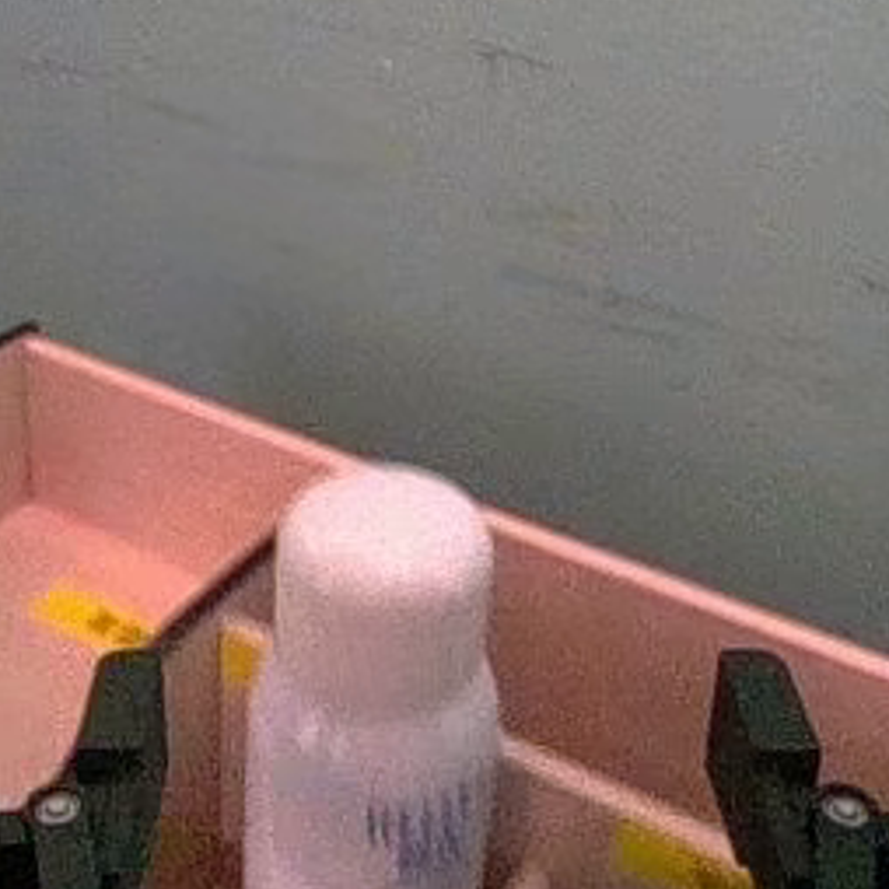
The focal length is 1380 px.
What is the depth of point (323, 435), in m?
0.45
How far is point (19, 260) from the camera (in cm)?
51.4
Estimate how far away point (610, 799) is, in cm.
26.0
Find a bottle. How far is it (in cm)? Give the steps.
Pixel: (383, 733)
Opposite edges: (246, 726), (502, 726)
Apparent size = 502 - 246 = 256 px
Real size: about 4.4 cm
Distance = focal length * real size / apparent size = 1380 * 4.4 / 256 = 23.7 cm
